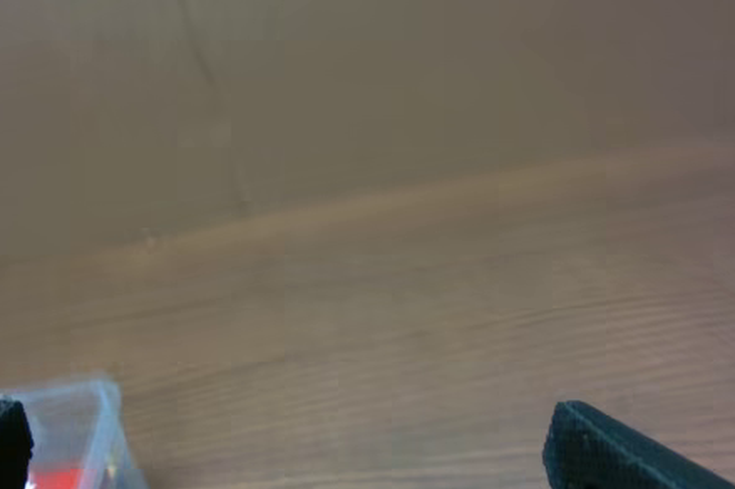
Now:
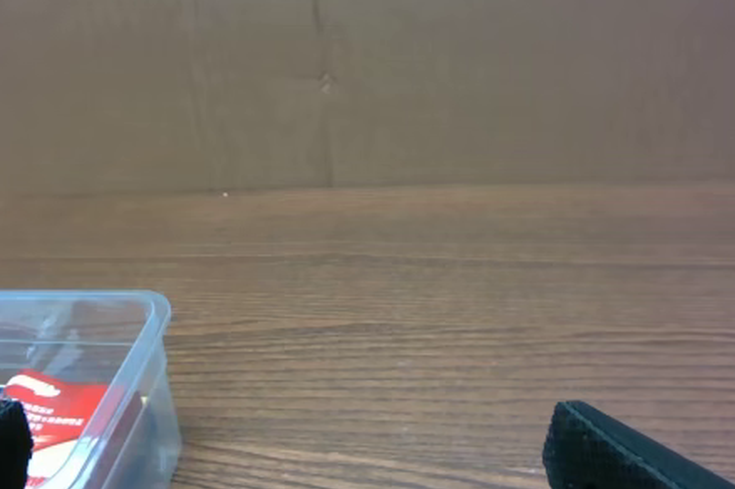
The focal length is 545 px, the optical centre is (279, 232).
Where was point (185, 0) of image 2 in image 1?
[77, 71]
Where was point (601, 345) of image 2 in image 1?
[486, 336]
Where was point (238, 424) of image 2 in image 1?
[198, 469]
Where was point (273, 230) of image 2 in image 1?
[200, 272]
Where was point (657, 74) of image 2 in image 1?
[505, 82]
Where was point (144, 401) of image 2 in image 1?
[113, 472]
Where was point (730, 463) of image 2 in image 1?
hidden
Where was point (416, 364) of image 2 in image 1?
[340, 382]
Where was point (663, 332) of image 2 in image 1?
[533, 314]
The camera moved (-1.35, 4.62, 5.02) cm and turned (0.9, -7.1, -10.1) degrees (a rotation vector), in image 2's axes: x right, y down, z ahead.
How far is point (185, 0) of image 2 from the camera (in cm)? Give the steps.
Same point in image 1: (77, 71)
Lens distortion: small
With the camera's turn undone = (77, 71) rotated by (-0.9, 7.1, 10.1) degrees = (180, 60)
Shift in y = 60 - 0 = 60 px
Pixels from centre = 60 - 232 = -172 px
Depth = (focal length × move down - pixels from centre × move ahead) / shift = (545 × 4.62 - (-172) × 5.02) / 60 = (2517.9 - (-863.44)) / 60 = 3381.34 / 60 = 56.4 cm
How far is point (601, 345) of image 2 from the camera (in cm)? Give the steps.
Same point in image 1: (486, 336)
Lens distortion: small
With the camera's turn undone = (486, 336) rotated by (-0.9, 7.1, 10.1) degrees = (544, 394)
Shift in x = 544 - 601 = -57 px
Pixels from centre = 544 - 279 = 265 px
Depth = (focal length × move right - pixels from centre × move ahead) / shift = (545 × (-1.35) - 265 × 5.02) / (-57) = (-735.75 - 1330.3) / (-57) = -2066.05 / (-57) = 36.2 cm
